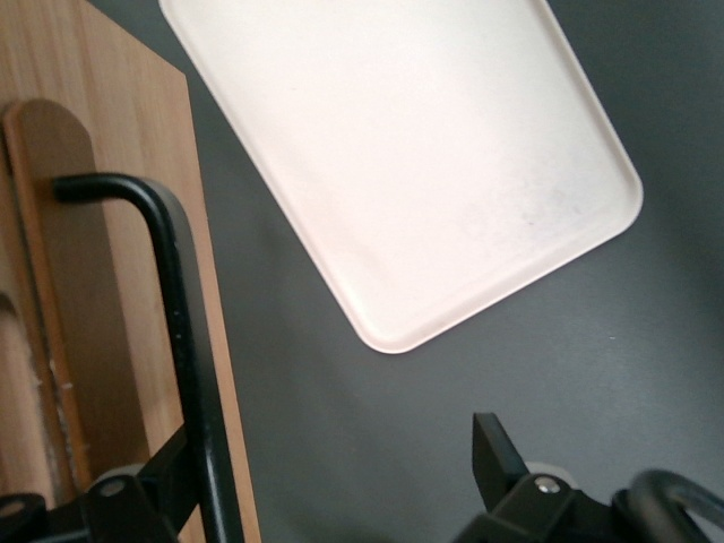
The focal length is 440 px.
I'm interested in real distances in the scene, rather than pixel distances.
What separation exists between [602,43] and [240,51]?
0.303 meters

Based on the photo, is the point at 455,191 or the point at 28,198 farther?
the point at 455,191

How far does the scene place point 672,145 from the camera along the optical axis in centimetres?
36.5

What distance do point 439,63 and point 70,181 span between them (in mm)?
318

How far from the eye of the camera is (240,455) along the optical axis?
22.3cm

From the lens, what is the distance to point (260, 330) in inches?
16.04

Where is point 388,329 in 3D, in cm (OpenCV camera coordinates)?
(1.9, 5.3, 39.9)

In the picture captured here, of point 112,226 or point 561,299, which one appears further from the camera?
point 561,299

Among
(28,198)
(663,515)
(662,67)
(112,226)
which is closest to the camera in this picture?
(663,515)

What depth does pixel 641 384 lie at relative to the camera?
1.294 ft

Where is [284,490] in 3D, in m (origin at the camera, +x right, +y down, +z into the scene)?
(-0.082, 0.216, 0.428)

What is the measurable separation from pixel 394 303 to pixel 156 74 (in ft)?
0.837

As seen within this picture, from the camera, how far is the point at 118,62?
180mm

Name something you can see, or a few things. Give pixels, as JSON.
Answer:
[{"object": "thin black wire handle", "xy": [181, 328]}]

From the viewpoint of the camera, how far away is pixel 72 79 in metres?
0.147

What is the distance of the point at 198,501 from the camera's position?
0.122m

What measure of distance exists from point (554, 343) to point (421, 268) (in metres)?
0.139

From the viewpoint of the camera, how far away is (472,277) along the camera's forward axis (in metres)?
0.389
